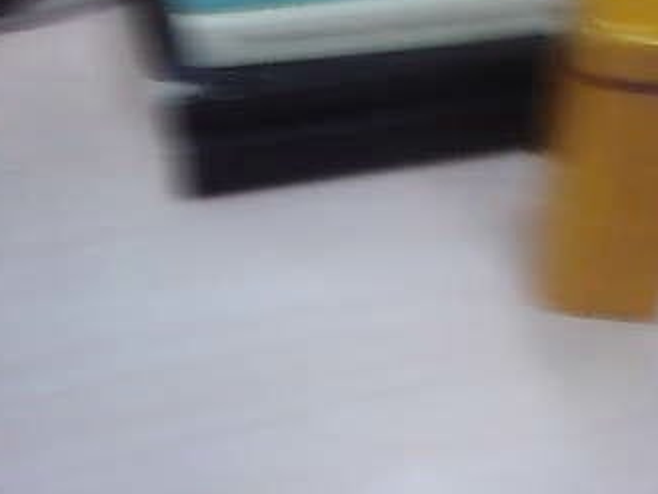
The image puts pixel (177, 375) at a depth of 37 cm.
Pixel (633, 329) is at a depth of 38 cm.
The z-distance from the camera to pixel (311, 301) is 40 cm.
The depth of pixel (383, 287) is 41 cm.
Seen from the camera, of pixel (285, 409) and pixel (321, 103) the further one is pixel (321, 103).
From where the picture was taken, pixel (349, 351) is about 38 cm away.
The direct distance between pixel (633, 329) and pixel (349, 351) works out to 12 cm.
